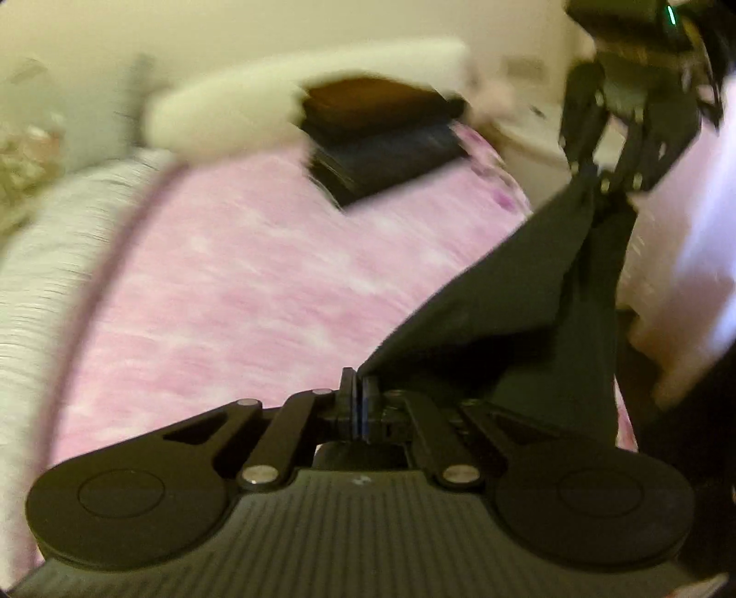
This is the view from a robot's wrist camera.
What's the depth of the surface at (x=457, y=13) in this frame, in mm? 823 millimetres
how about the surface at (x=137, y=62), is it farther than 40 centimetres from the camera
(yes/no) yes
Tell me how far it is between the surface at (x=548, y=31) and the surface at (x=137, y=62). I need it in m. 1.479 metres
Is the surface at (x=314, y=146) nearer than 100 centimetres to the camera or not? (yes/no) yes
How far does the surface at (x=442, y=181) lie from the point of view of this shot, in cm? 72.4 centimetres
